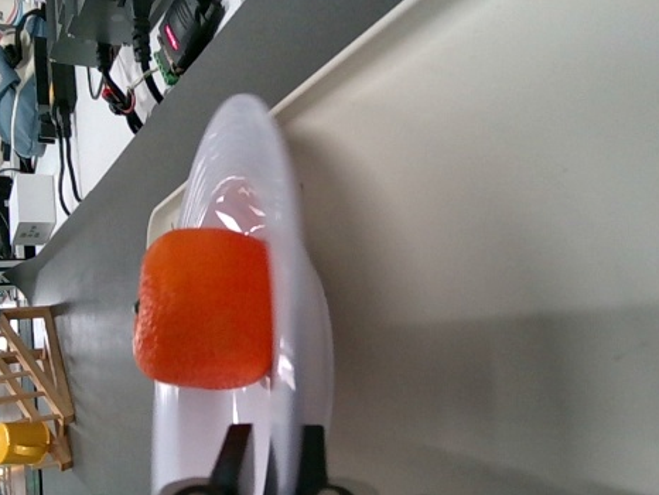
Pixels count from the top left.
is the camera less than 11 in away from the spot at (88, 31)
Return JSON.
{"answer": false}
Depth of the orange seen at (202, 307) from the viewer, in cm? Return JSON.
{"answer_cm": 18.7}
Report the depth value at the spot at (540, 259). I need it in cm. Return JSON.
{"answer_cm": 14.6}
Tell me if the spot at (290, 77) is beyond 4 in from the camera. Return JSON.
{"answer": true}
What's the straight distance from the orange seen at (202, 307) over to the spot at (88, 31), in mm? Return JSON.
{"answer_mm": 397}
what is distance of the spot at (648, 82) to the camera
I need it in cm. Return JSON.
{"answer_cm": 12.5}
